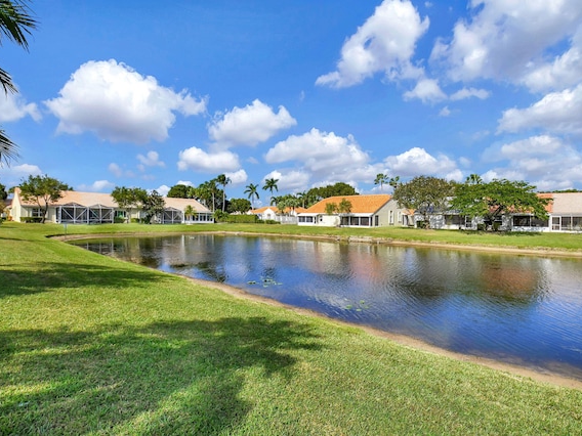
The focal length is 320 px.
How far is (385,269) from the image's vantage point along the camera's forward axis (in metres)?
20.3

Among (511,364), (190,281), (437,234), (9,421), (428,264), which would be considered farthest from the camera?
(437,234)

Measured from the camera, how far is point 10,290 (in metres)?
7.84

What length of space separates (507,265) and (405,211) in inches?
1475

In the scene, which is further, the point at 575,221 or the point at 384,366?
the point at 575,221

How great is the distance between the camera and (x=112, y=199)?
62.0 m

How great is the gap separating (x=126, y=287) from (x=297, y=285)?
27.7 feet

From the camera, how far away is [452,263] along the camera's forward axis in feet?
74.6

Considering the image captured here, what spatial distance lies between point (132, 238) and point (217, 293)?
106 ft

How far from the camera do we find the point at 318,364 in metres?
5.06

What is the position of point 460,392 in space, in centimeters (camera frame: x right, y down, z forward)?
(254, 261, 466)

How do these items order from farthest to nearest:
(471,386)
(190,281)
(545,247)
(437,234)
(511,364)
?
(437,234), (545,247), (190,281), (511,364), (471,386)

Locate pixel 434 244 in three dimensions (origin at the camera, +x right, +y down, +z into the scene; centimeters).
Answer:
(1580, 286, 3422)

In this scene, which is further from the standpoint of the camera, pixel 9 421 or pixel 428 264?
pixel 428 264

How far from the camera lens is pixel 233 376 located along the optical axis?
4.36 metres

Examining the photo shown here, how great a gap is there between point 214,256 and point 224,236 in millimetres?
20470

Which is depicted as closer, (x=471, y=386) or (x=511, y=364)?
(x=471, y=386)

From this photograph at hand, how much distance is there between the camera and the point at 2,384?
12.2 ft

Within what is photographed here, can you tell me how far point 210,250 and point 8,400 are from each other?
1069 inches

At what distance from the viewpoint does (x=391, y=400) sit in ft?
13.5

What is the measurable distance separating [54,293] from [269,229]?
4445cm

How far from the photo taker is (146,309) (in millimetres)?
7519

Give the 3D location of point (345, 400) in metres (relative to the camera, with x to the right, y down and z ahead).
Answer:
(0.70, 2.33, 4.01)
